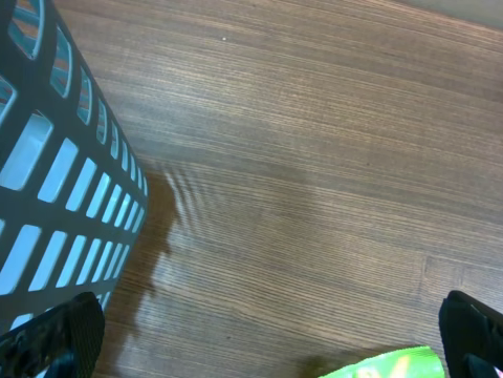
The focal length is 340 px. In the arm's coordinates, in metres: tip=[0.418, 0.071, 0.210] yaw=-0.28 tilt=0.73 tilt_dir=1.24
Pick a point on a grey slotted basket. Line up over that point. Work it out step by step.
Grey slotted basket: pixel (45, 209)
Spot straight below the gripper: (259, 292)
Offset right in the image ≈ -0.093 m
Offset up in the image ≈ 0.036 m
Image right, in the arm's axes = (cos(yaw), sin(yaw)) = (cos(-0.28), sin(-0.28)) = (0.961, -0.276)
Image up, in the arm's axes = (-sin(yaw), cos(yaw)) = (0.276, 0.961)
Move = offset right × image right + offset up × image up = -0.093 × (0.961, -0.276) + 0.036 × (0.276, 0.961) = (-0.079, 0.060) m
Goal = tip + move = (0.418, 0.071) + (-0.079, 0.060) = (0.339, 0.131) m
Length of the move = √((-0.079)² + 0.060²) = 0.099 m
Lined up already (within 0.02 m)? 0.099 ≥ 0.02, so no
